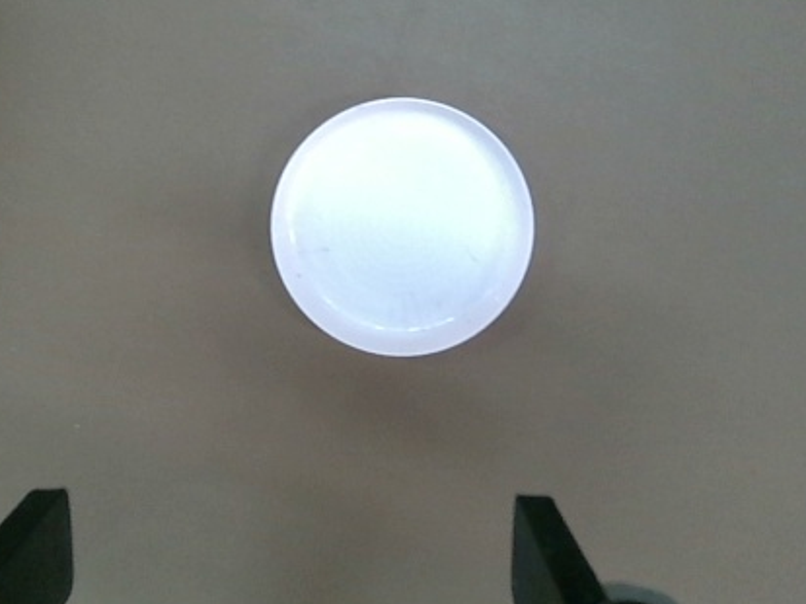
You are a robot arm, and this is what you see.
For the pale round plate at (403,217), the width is 187 mm.
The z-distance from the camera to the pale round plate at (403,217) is 549 mm.
